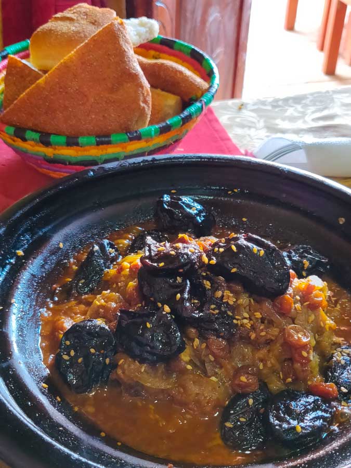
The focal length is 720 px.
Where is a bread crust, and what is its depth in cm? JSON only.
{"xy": [172, 78], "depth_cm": 63.0}
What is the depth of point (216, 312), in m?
0.43
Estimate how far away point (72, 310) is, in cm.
46.9
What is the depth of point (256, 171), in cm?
52.6
